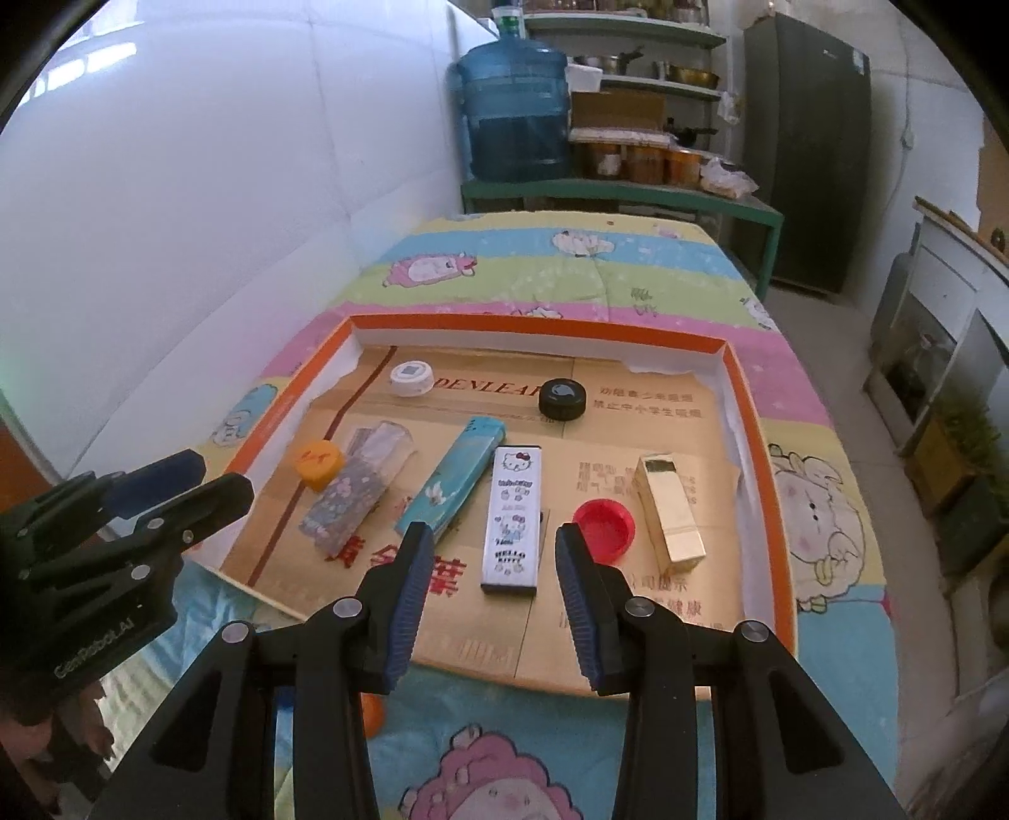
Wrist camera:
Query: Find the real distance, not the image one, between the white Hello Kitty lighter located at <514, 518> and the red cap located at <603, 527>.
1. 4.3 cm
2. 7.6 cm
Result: 1
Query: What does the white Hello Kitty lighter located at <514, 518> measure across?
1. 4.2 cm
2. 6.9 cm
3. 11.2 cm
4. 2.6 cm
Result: 4
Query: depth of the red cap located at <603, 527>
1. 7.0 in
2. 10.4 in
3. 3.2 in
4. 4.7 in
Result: 1
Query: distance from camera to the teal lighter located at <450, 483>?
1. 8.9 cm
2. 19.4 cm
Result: 2
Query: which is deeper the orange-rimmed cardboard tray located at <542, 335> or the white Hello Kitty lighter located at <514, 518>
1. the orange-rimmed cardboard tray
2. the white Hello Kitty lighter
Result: 1
